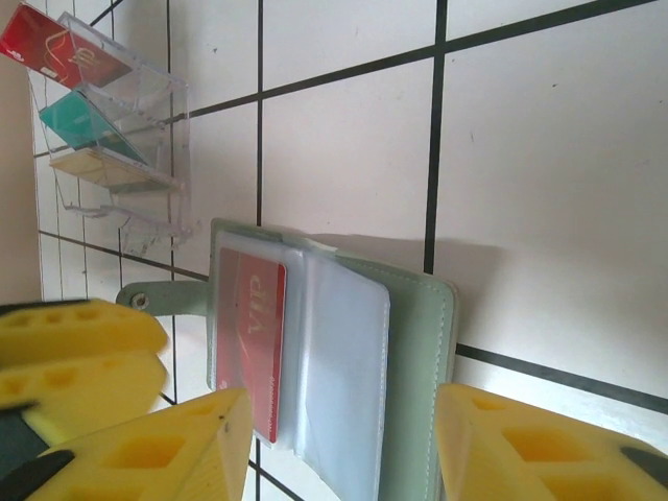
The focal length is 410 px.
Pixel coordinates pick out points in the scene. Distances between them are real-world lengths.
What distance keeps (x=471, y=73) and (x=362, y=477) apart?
0.15 meters

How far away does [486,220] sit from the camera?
0.425 ft

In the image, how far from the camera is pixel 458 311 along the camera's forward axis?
0.14 metres

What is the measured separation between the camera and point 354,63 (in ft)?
0.53

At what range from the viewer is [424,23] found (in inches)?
5.50

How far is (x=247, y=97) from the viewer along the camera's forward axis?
211 mm

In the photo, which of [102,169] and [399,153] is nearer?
[399,153]

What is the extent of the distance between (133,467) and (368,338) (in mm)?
98

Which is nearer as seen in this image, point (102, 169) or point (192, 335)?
point (102, 169)

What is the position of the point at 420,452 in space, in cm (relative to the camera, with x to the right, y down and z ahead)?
(3.2, 7.3, 15.1)

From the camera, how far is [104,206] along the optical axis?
1.169ft

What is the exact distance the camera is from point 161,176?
25.1 cm

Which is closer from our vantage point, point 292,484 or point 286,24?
point 286,24

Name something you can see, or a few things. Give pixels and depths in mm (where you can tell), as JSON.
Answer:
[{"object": "clear tray", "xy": [116, 137]}, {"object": "open card holder", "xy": [418, 346], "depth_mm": 146}]

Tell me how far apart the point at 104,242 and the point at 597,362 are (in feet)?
1.28

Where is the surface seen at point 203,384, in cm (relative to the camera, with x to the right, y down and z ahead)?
(-8.4, 8.4, 26.5)

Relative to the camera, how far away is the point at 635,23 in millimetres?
100

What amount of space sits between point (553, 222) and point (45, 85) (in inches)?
22.84
